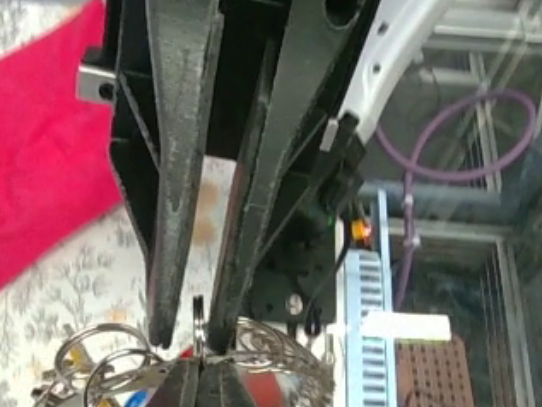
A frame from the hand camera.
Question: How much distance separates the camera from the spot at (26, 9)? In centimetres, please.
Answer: Roughly 72.8 cm.

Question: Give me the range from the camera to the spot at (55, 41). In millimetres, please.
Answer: Looks like 683 mm.

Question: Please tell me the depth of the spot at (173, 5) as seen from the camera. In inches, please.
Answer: Depth: 5.7 in.

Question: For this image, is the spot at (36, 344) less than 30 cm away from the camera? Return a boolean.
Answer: False

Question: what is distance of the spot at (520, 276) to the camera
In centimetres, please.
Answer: Depth: 60.0 cm.

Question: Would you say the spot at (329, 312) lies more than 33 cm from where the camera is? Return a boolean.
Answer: True

